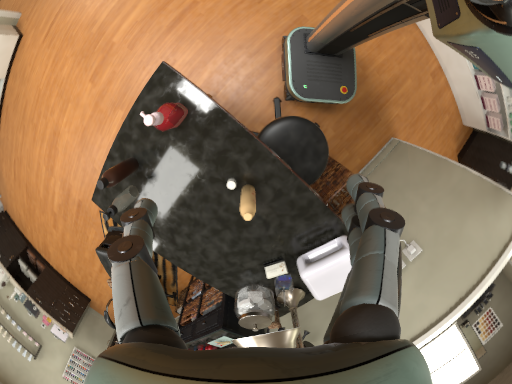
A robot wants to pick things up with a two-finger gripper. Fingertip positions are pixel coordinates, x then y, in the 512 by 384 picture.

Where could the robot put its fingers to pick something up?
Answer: [[232, 209], [263, 207]]

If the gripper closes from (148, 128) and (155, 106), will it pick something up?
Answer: Yes

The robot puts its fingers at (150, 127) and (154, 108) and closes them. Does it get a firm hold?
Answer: Yes

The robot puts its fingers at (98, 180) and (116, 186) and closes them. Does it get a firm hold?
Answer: Yes

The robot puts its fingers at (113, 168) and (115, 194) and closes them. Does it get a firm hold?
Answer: No

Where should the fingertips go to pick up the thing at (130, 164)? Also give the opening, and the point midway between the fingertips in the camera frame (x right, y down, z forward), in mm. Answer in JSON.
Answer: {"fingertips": [[103, 170], [112, 188]], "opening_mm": 58, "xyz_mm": [-415, -34, 438]}

